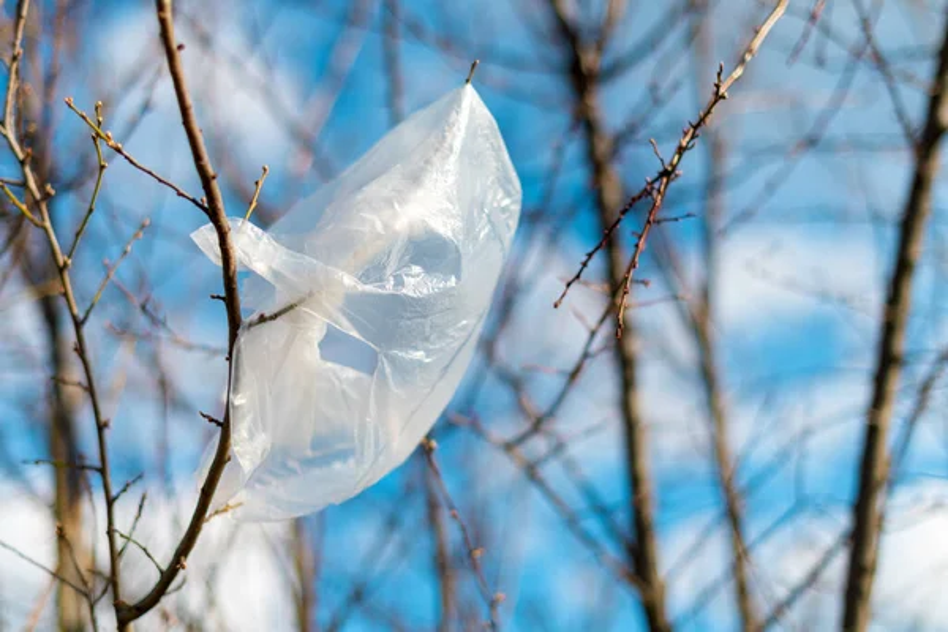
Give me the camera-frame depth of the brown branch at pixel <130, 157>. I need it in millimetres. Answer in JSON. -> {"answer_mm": 823}
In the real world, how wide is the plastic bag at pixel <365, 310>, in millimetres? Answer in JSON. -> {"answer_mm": 251}
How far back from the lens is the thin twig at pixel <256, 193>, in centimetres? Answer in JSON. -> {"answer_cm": 84.0}
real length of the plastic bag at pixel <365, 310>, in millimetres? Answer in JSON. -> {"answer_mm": 406}
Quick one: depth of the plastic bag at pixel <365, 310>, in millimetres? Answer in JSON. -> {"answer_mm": 948}
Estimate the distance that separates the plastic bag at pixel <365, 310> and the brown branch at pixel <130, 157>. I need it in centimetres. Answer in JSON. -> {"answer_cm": 22.5}
